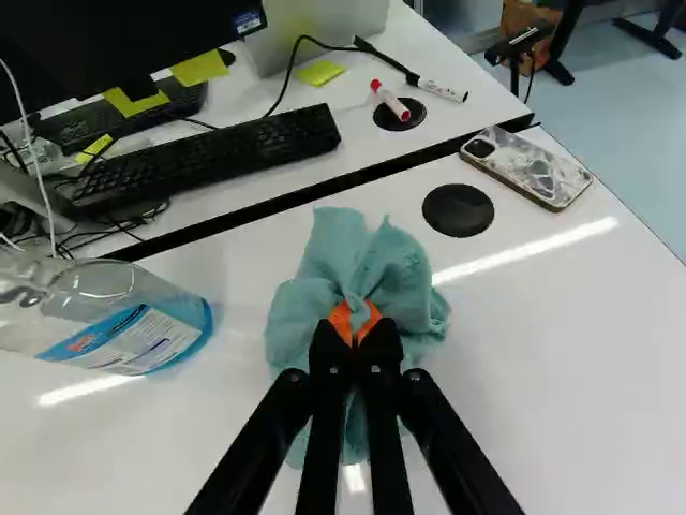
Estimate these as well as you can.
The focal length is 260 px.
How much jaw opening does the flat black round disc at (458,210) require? roughly 9.1 cm
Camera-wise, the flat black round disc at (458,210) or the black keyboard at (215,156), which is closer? I'd say the flat black round disc.
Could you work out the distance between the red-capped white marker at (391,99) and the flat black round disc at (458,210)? It's about 24.0 cm.
